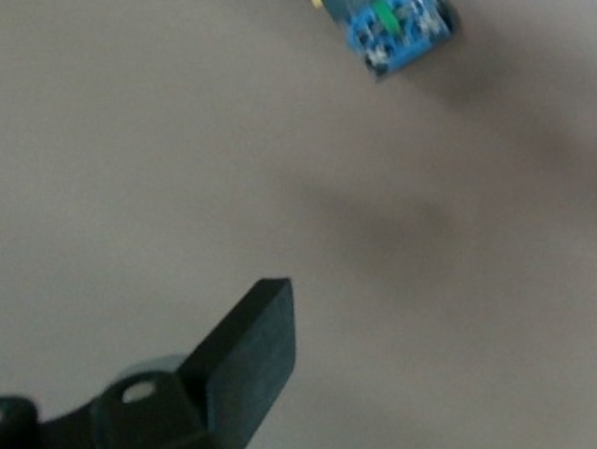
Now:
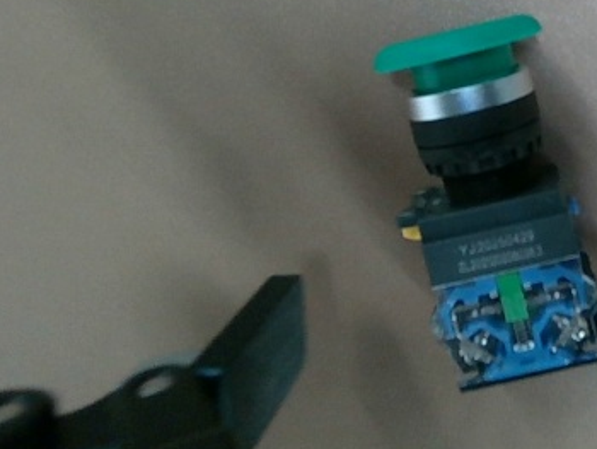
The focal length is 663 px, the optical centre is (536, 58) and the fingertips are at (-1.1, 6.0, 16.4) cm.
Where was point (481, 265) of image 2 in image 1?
out of view
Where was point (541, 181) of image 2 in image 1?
out of view
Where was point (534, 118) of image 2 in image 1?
out of view
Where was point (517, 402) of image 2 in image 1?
[418, 85]
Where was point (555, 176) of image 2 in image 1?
out of view
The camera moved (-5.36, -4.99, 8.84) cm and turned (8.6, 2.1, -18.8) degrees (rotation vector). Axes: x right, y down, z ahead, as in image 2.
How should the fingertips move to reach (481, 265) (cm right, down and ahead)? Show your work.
Match in image 1: out of view, so can't triangulate
Depth ≈ 14.0 cm
Right of the camera = (x − centre x) × depth / focal length = (481 − 536) × 14.0 / 663 = -1.2 cm
Down from the camera = (y − centre y) × depth / focal length = (265 − 58) × 14.0 / 663 = 4.4 cm
Offset = (right, down, depth) − fingertips = (-1.2, 4.4, 14.0) − (-1.1, 6.0, 16.4) = (-0.1, -1.6, -2.4) cm
Between the fingers? no
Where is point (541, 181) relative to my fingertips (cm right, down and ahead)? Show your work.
Match in image 1: out of view, so can't triangulate
Depth ≈ 14.5 cm
Right of the camera = (x − centre x) × depth / focal length = (541 − 536) × 14.5 / 663 = 0.1 cm
Down from the camera = (y − centre y) × depth / focal length = (181 − 58) × 14.5 / 663 = 2.7 cm
Offset = (right, down, depth) − fingertips = (0.1, 2.7, 14.5) − (-1.1, 6.0, 16.4) = (1.2, -3.3, -1.9) cm
Between the fingers? no
